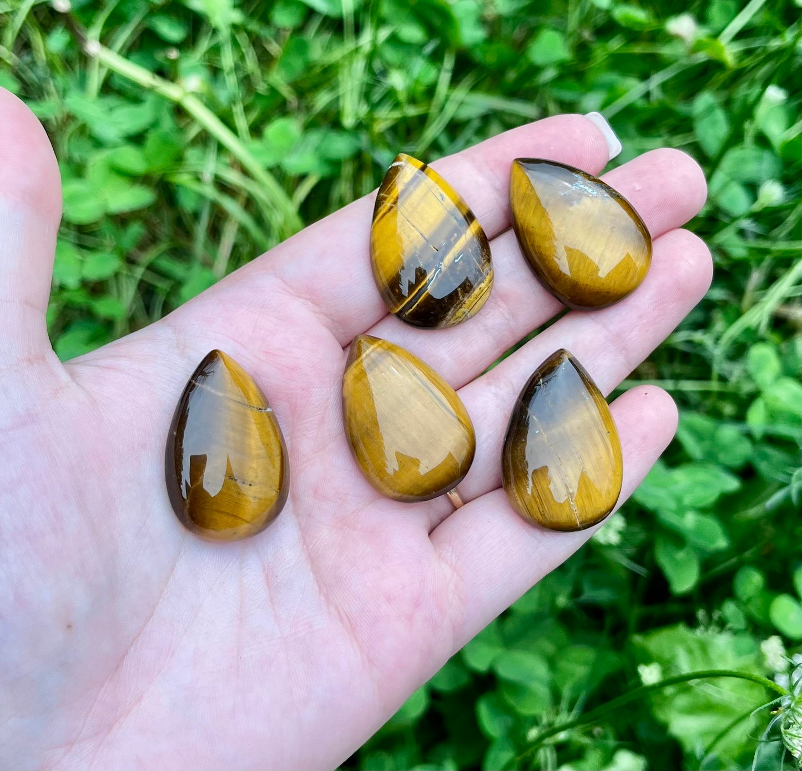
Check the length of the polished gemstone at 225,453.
3.5 centimeters.
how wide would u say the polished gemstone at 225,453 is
2.2 centimeters.
